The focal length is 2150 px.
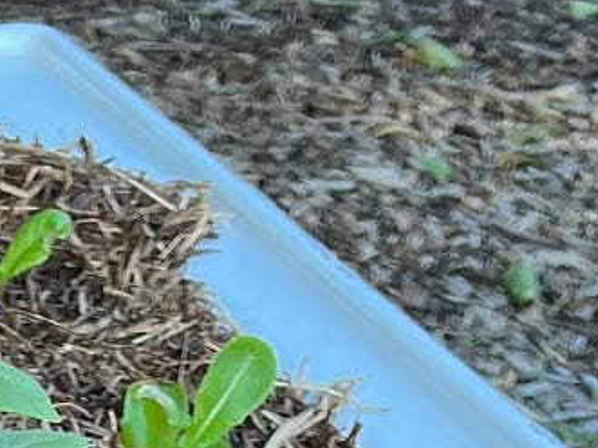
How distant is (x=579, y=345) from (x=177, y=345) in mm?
1228

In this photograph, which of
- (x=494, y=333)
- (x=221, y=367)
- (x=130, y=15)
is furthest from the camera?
(x=130, y=15)

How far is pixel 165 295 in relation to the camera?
1644mm

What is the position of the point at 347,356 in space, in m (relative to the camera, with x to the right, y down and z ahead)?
(0.04, 0.10, 1.69)

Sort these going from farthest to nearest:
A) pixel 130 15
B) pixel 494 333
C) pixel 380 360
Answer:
1. pixel 130 15
2. pixel 494 333
3. pixel 380 360

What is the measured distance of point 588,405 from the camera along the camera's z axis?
2601 millimetres

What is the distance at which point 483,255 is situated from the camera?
2.88 meters

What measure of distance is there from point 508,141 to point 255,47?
1.47 feet

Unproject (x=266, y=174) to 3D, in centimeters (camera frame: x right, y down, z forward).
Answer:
(-5, -7, 303)

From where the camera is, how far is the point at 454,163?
3.10 metres

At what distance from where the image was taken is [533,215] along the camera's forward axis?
2.98 meters

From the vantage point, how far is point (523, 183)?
3.07m

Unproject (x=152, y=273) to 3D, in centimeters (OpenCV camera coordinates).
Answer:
(-11, 4, 168)

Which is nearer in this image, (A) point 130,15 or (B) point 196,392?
(B) point 196,392

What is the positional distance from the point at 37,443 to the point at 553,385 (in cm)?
158

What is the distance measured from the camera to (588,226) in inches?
117

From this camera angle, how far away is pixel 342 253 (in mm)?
2861

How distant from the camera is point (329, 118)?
3.20 metres

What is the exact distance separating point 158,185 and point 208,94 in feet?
4.63

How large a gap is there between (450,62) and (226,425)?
6.80ft

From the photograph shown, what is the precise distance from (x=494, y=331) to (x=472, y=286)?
3.8 inches
